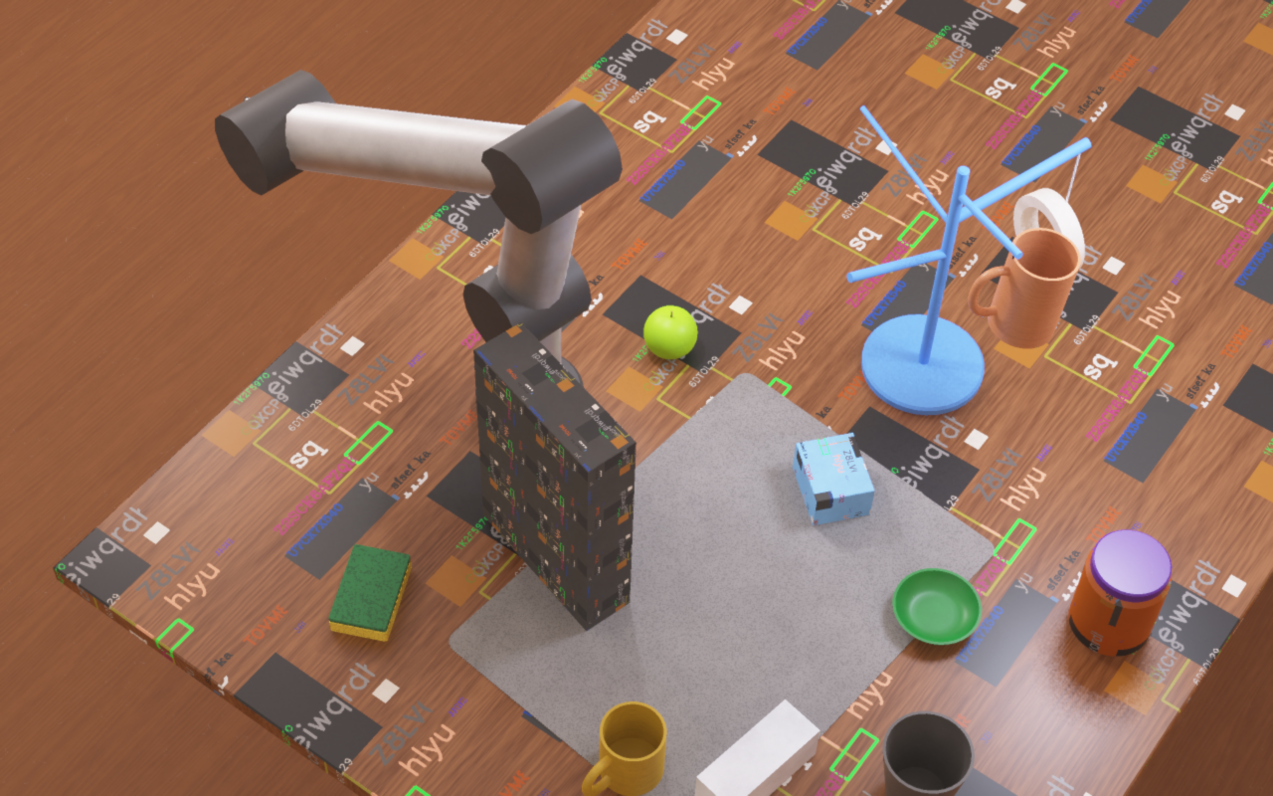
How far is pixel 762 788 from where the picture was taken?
216.2cm

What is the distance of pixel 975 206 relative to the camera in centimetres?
227.3

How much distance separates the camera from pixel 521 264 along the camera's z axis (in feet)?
7.256

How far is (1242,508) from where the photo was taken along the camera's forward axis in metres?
2.424

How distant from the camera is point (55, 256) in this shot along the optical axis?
3.441m

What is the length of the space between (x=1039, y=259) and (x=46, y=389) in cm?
165.8

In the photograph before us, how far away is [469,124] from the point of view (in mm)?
2135

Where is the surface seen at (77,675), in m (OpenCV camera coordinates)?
(-0.777, 0.385, 2.986)

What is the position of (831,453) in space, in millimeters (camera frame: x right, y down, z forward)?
(218, 61, 2396)

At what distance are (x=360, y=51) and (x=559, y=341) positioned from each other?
151.7 cm

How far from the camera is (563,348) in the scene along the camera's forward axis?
2540 millimetres

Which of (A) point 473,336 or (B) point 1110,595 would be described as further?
(A) point 473,336

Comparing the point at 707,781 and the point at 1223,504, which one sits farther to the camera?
the point at 1223,504

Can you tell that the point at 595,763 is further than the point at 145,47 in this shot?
No

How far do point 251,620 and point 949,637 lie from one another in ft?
2.456

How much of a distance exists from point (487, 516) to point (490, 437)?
0.167 metres

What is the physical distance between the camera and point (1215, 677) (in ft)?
9.929

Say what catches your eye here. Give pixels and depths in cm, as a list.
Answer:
- jar (1120,593): 221.0 cm
- mug (629,751): 221.7 cm
